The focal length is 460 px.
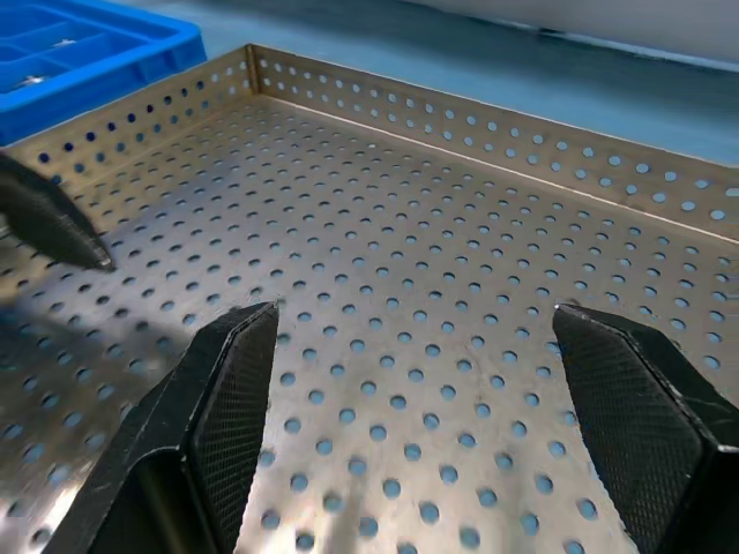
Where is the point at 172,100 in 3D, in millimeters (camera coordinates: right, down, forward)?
(-134, -124, 315)

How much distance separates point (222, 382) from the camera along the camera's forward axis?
69 mm

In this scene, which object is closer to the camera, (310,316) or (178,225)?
(310,316)

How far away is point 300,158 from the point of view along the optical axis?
305 mm

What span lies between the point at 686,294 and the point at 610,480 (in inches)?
7.19

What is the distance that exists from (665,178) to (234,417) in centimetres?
26.7

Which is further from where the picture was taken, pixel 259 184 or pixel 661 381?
pixel 259 184

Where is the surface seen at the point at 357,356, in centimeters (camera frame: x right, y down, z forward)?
(-0.3, 3.4, 19.8)

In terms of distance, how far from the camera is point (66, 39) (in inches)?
15.13

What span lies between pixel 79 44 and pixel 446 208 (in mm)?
322

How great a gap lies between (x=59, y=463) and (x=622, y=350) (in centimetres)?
18.9

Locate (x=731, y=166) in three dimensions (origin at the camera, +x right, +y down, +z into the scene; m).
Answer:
(0.189, -0.057, 0.230)

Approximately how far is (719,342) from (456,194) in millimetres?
149

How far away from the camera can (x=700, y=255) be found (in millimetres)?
235

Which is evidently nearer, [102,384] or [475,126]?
[102,384]

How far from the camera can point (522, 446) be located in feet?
0.56

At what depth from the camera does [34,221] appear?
0.15 meters

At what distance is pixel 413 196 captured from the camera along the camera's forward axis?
27.4 centimetres

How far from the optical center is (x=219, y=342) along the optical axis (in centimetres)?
7.8

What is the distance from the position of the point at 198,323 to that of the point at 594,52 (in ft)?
1.40

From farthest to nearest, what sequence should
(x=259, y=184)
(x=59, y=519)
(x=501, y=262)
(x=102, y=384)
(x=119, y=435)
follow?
(x=259, y=184)
(x=501, y=262)
(x=102, y=384)
(x=59, y=519)
(x=119, y=435)

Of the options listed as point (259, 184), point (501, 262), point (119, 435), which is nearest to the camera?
point (119, 435)

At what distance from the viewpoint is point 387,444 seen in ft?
0.56
